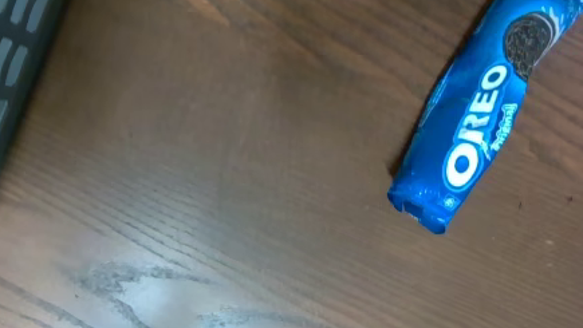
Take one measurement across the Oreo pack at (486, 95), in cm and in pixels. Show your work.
Real size ≈ 5.4 cm
Opposite edges: (448, 71), (516, 114)
Size in pixels = √((516 − 448)² + (114 − 71)²) = 80 px
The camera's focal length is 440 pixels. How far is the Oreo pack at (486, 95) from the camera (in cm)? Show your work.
Depth = focal length × real size ÷ size in pixels = 440 × 5.4 ÷ 80 = 29.7 cm
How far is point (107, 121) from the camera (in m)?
0.325
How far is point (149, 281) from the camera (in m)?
0.341
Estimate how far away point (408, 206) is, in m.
0.320
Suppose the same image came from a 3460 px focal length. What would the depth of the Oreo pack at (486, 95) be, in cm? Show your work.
Depth = focal length × real size ÷ size in pixels = 3460 × 5.4 ÷ 80 = 233.6 cm
